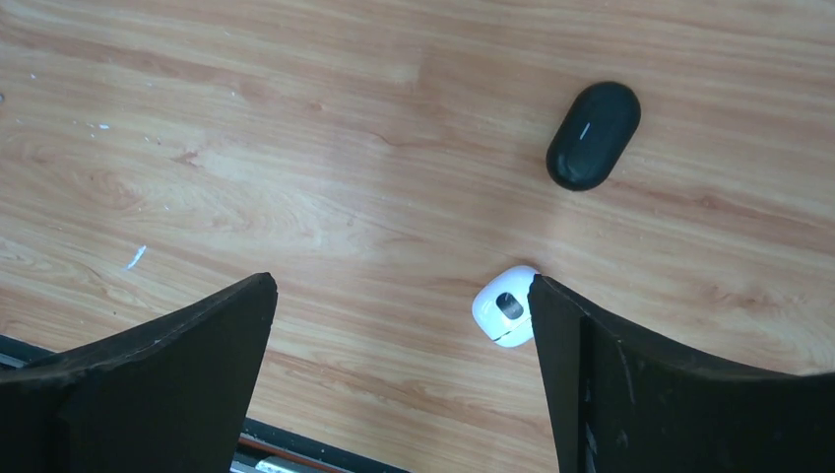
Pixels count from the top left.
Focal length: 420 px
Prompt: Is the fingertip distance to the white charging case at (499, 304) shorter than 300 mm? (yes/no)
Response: yes

